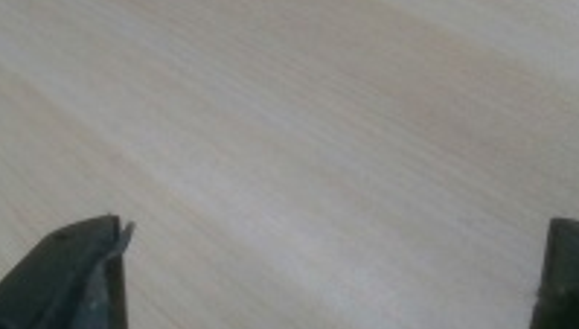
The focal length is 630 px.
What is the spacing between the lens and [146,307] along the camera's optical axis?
14.3 cm

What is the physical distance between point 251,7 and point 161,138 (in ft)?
0.17

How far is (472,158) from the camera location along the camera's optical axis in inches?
6.09

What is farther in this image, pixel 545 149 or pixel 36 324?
pixel 545 149

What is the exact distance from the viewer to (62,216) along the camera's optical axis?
0.525 ft

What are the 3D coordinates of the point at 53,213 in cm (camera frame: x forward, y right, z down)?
(16.1, -6.1, 1.3)

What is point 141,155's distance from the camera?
0.17 meters

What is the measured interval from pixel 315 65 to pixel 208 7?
0.04m

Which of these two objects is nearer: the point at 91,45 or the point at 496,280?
the point at 496,280

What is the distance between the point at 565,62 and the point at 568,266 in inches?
3.73

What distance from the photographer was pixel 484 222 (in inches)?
5.70

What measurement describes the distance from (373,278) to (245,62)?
0.07 m

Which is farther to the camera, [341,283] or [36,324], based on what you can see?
[341,283]

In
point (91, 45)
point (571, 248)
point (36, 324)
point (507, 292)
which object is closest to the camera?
point (36, 324)

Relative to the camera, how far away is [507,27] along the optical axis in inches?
6.94

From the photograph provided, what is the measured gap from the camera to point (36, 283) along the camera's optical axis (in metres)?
0.07

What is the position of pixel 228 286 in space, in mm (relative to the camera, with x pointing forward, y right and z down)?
(144, -14, 28)

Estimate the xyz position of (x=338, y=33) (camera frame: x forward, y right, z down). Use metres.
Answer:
(0.183, 0.014, -0.037)

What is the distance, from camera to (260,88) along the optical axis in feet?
0.58

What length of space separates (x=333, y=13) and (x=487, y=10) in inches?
1.69

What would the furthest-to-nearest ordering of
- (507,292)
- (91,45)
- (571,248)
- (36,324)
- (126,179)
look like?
(91,45), (126,179), (507,292), (571,248), (36,324)

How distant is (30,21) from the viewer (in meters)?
0.20
